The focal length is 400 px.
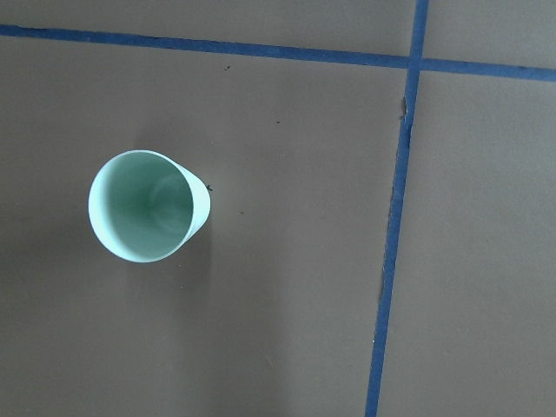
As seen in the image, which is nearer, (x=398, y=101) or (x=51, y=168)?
(x=398, y=101)

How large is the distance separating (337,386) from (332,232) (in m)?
0.137

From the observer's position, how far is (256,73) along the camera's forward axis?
0.349 metres

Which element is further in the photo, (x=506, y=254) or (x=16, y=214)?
(x=16, y=214)

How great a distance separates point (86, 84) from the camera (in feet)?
1.180

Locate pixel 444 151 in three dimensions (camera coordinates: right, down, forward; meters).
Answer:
(0.140, -0.047, 0.341)

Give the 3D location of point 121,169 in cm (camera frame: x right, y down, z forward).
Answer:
(-11.5, -2.7, 29.2)

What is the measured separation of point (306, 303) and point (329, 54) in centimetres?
21.7

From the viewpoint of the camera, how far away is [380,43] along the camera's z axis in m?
0.340

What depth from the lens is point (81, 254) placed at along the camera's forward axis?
0.367 m

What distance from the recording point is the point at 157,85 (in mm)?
355

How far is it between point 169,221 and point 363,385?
224 mm

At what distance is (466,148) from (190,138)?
23.7 cm

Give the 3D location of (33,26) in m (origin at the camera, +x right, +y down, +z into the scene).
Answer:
(-0.222, -0.163, 0.361)

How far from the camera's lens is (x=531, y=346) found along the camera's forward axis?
342mm

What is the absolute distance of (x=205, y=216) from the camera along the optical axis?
346 mm

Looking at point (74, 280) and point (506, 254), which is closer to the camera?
point (506, 254)

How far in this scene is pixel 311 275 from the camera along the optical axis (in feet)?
1.158

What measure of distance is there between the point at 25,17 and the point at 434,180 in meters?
0.392

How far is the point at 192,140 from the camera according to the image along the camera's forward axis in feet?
1.165

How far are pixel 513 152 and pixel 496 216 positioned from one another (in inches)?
2.19
